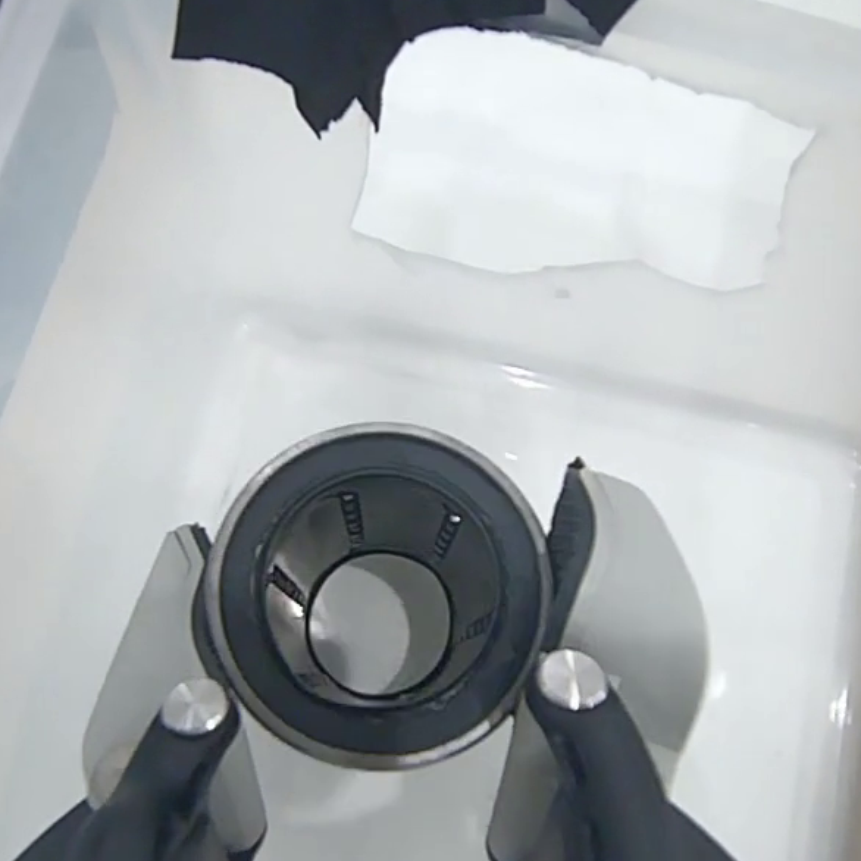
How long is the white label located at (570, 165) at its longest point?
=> 7.1 cm
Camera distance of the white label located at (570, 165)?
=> 11.7 cm
